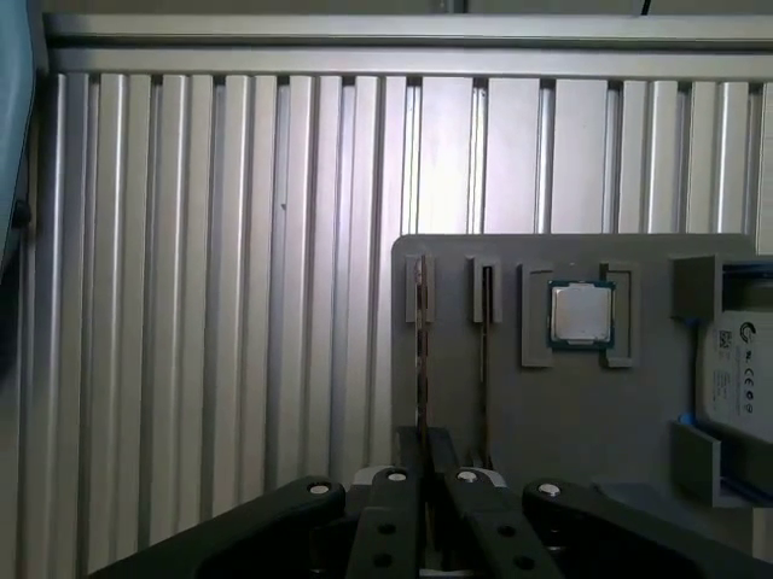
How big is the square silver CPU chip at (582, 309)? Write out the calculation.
Real span ~ 3.7 cm
Endpoints: (582, 281), (582, 348)
Apparent span = 348 - 281 = 67 px
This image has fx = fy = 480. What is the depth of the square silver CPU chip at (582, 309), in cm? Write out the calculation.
Distance from the camera = focal length * real span / apparent span = 480 * 3.7 / 67 = 26.5 cm
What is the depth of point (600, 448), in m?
0.27
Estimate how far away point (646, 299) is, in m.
0.27
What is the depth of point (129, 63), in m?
0.29
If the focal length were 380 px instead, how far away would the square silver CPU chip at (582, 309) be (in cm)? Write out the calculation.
Distance from the camera = focal length * real span / apparent span = 380 * 3.7 / 67 = 21.0 cm
